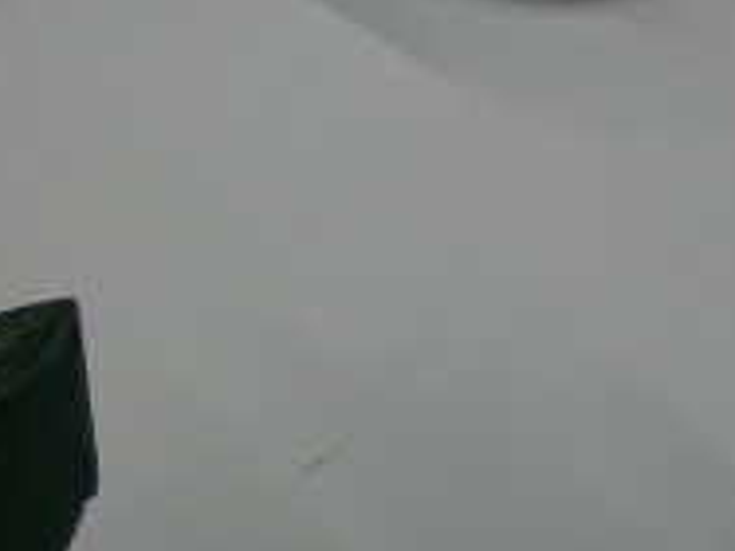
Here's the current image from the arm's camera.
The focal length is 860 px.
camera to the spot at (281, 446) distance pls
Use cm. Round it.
roughly 18 cm
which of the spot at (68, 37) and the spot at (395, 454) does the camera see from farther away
the spot at (68, 37)
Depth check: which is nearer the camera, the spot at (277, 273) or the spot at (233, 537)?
the spot at (233, 537)
